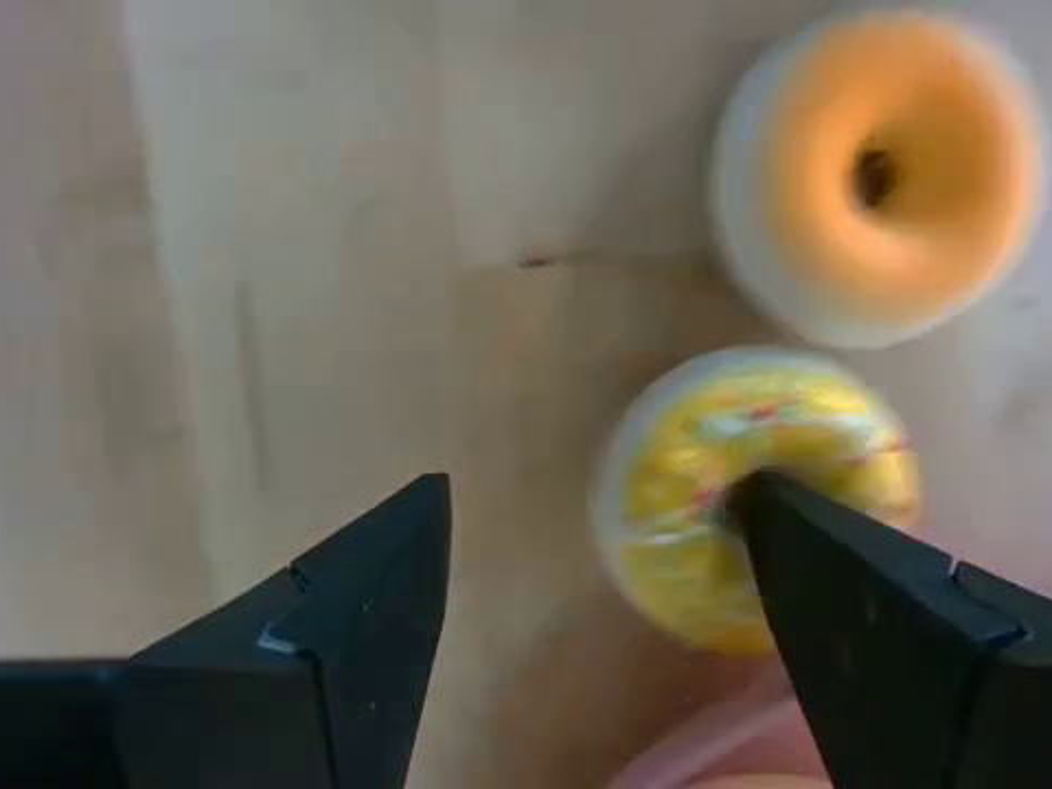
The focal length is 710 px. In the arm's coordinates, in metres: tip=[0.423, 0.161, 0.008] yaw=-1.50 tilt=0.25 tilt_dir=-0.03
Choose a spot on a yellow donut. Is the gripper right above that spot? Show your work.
Yellow donut: at (728, 516)
Spot straight below the gripper: (614, 514)
Gap right in the image ≈ 0.015 m
Gap up in the image ≈ 0.002 m
Image right, in the arm's axes = (cos(yaw), sin(yaw)) = (cos(-1.50), sin(-1.50)) = (0.071, -0.997)
Image up, in the arm's axes = (-sin(yaw), cos(yaw)) = (0.997, 0.071)
Move = gap right × image right + gap up × image up = 0.015 × (0.071, -0.997) + 0.002 × (0.997, 0.071) = (0.003, -0.015) m
New position = tip + move = (0.423, 0.161) + (0.003, -0.015) = (0.426, 0.146) m
Length of the move = √(0.003² + (-0.015)²) = 0.015 m
Lined up (within 0.02 m)? 0.015 < 0.02, so yes
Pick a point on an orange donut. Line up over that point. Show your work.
Orange donut: at (879, 178)
Spot straight below the gripper: (614, 514)
Gap right in the image ≈ 0.036 m
Gap up in the image ≈ 0.050 m
Image right, in the arm's axes = (cos(yaw), sin(yaw)) = (cos(-1.50), sin(-1.50)) = (0.071, -0.997)
Image up, in the arm's axes = (-sin(yaw), cos(yaw)) = (0.997, 0.071)
Move = gap right × image right + gap up × image up = 0.036 × (0.071, -0.997) + 0.050 × (0.997, 0.071) = (0.052, -0.032) m
New position = tip + move = (0.423, 0.161) + (0.052, -0.032) = (0.475, 0.129) m
Length of the move = √(0.052² + (-0.032)²) = 0.061 m
Lined up before the move (within 0.02 m)? 0.061 ≥ 0.02, so no
